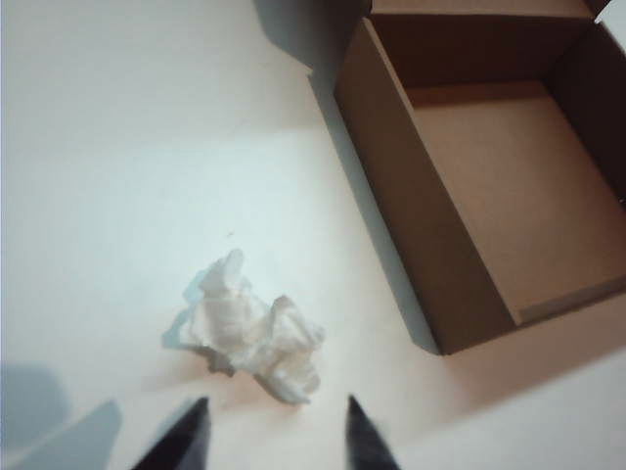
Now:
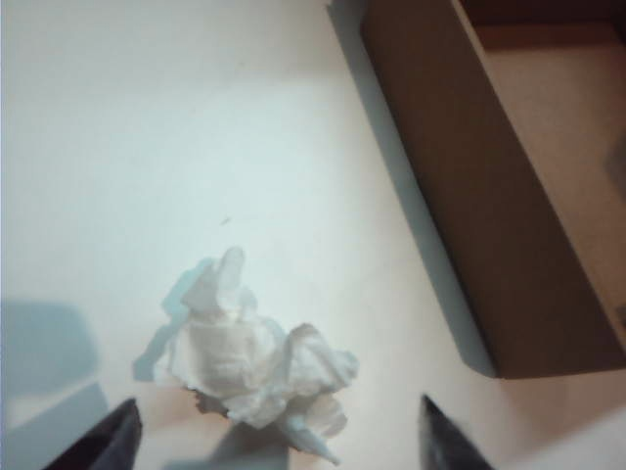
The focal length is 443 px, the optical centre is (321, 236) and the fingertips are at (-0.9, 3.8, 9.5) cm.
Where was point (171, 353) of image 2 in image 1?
[191, 320]
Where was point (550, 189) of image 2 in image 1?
[463, 211]
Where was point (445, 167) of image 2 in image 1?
[395, 194]
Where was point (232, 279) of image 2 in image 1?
[234, 270]
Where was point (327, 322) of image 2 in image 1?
[305, 307]
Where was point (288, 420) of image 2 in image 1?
[274, 372]
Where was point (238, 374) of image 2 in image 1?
[238, 332]
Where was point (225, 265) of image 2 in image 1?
[229, 260]
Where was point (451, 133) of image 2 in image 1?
[397, 168]
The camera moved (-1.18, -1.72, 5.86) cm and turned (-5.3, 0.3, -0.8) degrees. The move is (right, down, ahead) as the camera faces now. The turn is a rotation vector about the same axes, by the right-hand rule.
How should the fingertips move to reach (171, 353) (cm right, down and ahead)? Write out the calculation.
Match in image 1: (191, 320)
Lens distortion: small
Corrected for the turn = (191, 320) rotated by (5.3, -0.3, 0.8) degrees = (189, 276)
Disparity in y = 276 - 353 = -77 px
Pixels from centre = 276 - 236 = 40 px
Depth = (focal length · move down - pixels from centre · move ahead) / disparity = (443 · (-1.72) - 40 · 5.86) / (-77) = (-761.96 - 234.4) / (-77) = -996.36 / (-77) = 12.9 cm
Right of the camera = (x - centre x) · depth / focal length = (171 - 321) · 12.9 / 443 = -4.4 cm
Down from the camera = (y - centre y) · depth / focal length = (353 - 236) · 12.9 / 443 = 3.4 cm
From the fingertips = (right, down, depth) - fingertips = (-4.4, 3.4, 12.9) - (-0.9, 3.8, 9.5) = (-3.5, -0.4, 3.4) cm
If I closed now, would that point be between the fingertips? no
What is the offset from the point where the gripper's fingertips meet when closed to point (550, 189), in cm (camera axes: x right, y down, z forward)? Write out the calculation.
Match in image 1: (463, 211)
Lens distortion: small
Corrected for the turn = (463, 211) rotated by (5.3, -0.3, 0.8) degrees = (462, 172)
Disparity in x = 462 - 550 = -88 px
Pixels from centre = 462 - 321 = 141 px
Depth = (focal length · move right - pixels from centre · move ahead) / disparity = (443 · (-1.18) - 141 · 5.86) / (-88) = (-522.74 - 826.26) / (-88) = -1349 / (-88) = 15.3 cm
Right of the camera = (x - centre x) · depth / focal length = (550 - 321) · 15.3 / 443 = 7.9 cm
Down from the camera = (y - centre y) · depth / focal length = (189 - 236) · 15.3 / 443 = -1.6 cm
From the fingertips = (right, down, depth) - fingertips = (7.9, -1.6, 15.3) - (-0.9, 3.8, 9.5) = (8.8, -5.4, 5.8) cm
If I closed now, would that point be between the fingertips? no
